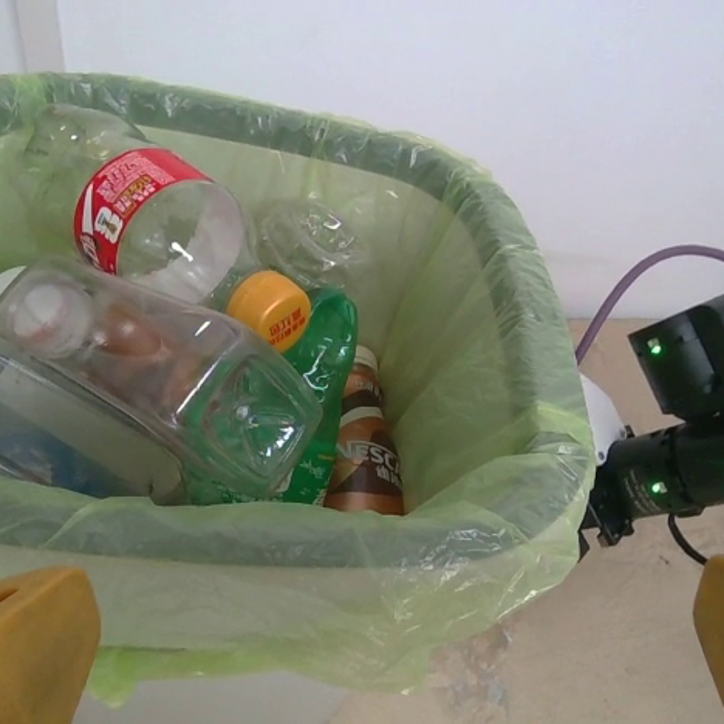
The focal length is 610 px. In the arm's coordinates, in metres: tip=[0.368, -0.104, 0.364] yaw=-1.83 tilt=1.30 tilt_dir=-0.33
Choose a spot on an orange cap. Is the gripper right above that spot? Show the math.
Orange cap: pixel (269, 302)
Spot straight below the gripper: (343, 680)
Gap right in the image ≈ -0.034 m
Gap up in the image ≈ 0.131 m
Image right, in the arm's axes = (cos(yaw), sin(yaw)) = (cos(-1.83), sin(-1.83)) = (-0.256, -0.967)
Image up, in the arm's axes = (-sin(yaw), cos(yaw)) = (0.967, -0.256)
Move = gap right × image right + gap up × image up = -0.034 × (-0.256, -0.967) + 0.131 × (0.967, -0.256) = (0.135, -0.001) m
Target = tip + move = (0.368, -0.104) + (0.135, -0.001) = (0.503, -0.105) m
Distance to move = √(0.135² + (-0.001)²) = 0.135 m
Lined up (within 0.02 m)? 0.135 ≥ 0.02, so no
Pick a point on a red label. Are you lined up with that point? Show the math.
Red label: pixel (135, 177)
Spot straight below the gripper: (343, 680)
Gap right in the image ≈ -0.093 m
Gap up in the image ≈ 0.173 m
Image right, in the arm's axes = (cos(yaw), sin(yaw)) = (cos(-1.83), sin(-1.83)) = (-0.256, -0.967)
Image up, in the arm's axes = (-sin(yaw), cos(yaw)) = (0.967, -0.256)
Move = gap right × image right + gap up × image up = -0.093 × (-0.256, -0.967) + 0.173 × (0.967, -0.256) = (0.191, 0.046) m
Target = tip + move = (0.368, -0.104) + (0.191, 0.046) = (0.559, -0.058) m
Distance to move = √(0.191² + 0.046²) = 0.196 m
Lined up (within 0.02 m)? 0.196 ≥ 0.02, so no
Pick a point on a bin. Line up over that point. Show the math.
Bin: pixel (345, 599)
Spot straight below the gripper: (343, 680)
Gap right in the image ≈ 0.000 m
Gap up in the image ≈ 0.020 m
Image right, in the arm's axes = (cos(yaw), sin(yaw)) = (cos(-1.83), sin(-1.83)) = (-0.256, -0.967)
Image up, in the arm's axes = (-sin(yaw), cos(yaw)) = (0.967, -0.256)
Move = gap right × image right + gap up × image up = 0.000 × (-0.256, -0.967) + 0.020 × (0.967, -0.256) = (0.019, -0.005) m
Target = tip + move = (0.368, -0.104) + (0.019, -0.005) = (0.387, -0.109) m
Distance to move = √(0.019² + (-0.005)²) = 0.01965 m
Lined up before the move (within 0.02 m)? 0.01965 < 0.02, so yes
